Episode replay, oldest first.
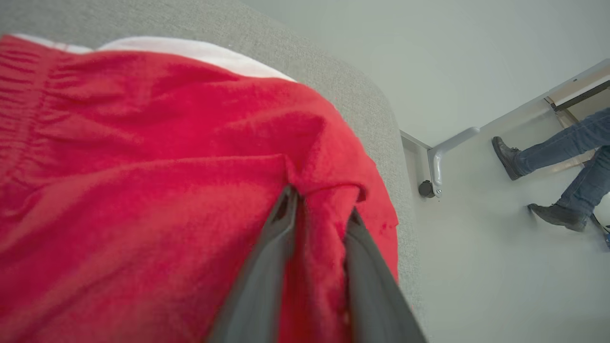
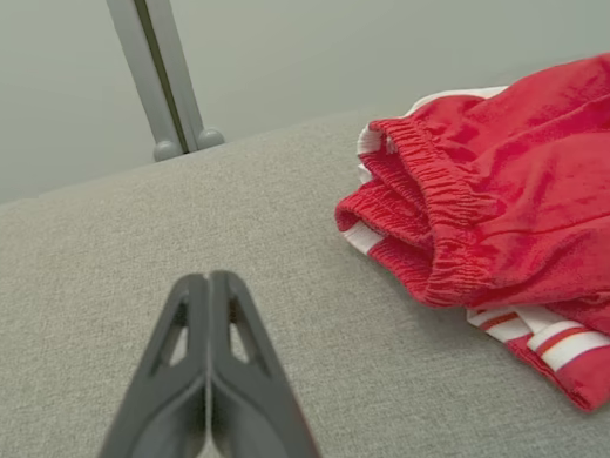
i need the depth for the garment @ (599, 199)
0.270 m
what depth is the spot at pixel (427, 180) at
0.274 m
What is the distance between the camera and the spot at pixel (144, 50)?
0.802 m
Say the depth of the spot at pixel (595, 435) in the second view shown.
0.234 m
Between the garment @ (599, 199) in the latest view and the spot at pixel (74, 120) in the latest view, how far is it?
0.740 m
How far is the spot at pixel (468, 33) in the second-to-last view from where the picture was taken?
0.572 m
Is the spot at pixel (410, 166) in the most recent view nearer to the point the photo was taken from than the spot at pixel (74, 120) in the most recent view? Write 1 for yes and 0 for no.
1
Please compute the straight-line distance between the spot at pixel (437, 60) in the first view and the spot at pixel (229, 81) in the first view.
0.700 m
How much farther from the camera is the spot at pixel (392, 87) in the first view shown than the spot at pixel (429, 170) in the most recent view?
0.451 m
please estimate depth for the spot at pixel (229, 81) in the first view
0.139 m
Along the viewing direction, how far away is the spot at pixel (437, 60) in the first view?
0.644 m
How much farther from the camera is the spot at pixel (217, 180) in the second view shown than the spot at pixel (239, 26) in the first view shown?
0.206 m
